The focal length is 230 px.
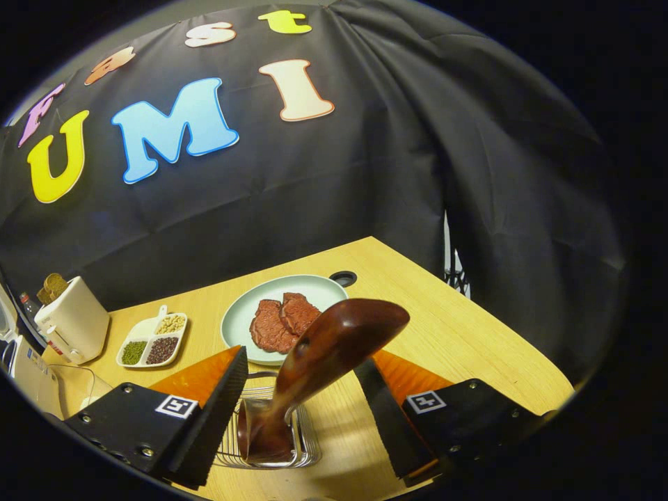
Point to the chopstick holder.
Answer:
[304, 444]

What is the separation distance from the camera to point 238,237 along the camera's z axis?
1.856 ft

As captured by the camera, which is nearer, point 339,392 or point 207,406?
point 207,406

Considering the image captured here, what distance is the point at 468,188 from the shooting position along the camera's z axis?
530mm

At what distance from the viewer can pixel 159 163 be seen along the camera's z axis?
42.3 centimetres

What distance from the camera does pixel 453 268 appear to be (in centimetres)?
74.0

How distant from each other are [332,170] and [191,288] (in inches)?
22.05

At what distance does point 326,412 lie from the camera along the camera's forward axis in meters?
0.171

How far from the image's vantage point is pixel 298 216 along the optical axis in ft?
1.963

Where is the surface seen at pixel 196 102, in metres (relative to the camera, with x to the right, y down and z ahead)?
(-0.351, -0.474, 0.400)

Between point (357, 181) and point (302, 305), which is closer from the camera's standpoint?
point (302, 305)

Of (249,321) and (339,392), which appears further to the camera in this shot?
(249,321)

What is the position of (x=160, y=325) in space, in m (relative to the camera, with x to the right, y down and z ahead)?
(-0.327, 0.166, 0.315)

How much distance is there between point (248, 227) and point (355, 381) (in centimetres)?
49.9

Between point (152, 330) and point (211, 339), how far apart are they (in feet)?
0.495

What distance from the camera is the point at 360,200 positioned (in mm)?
630

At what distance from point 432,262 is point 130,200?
95.3 centimetres

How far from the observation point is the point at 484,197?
1.659ft
